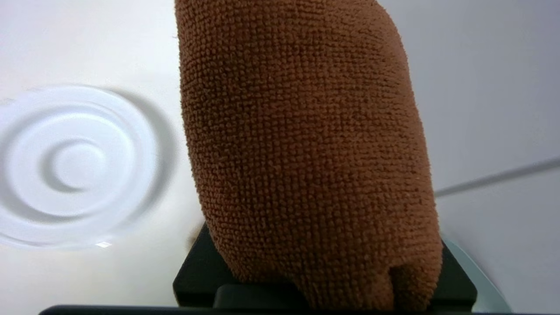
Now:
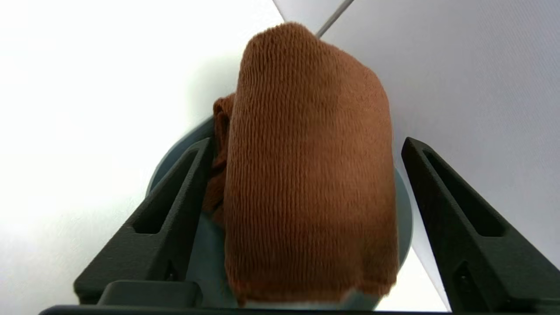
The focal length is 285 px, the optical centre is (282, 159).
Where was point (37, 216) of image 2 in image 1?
out of view
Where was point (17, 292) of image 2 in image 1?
out of view
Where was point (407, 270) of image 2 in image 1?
out of view
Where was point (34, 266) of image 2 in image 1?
out of view
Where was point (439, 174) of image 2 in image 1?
on the gripper
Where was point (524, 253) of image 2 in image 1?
on the gripper
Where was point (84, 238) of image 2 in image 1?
out of view
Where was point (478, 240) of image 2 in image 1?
on the gripper
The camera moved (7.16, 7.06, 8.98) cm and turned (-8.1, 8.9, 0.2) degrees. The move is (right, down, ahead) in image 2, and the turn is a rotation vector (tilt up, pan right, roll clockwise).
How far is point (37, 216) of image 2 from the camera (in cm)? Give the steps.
In image 1: out of view, so can't triangulate
Depth by eye ≈ 13.0 cm
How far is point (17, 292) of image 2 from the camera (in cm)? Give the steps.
In image 1: out of view, so can't triangulate
Depth by eye ≈ 12.2 cm
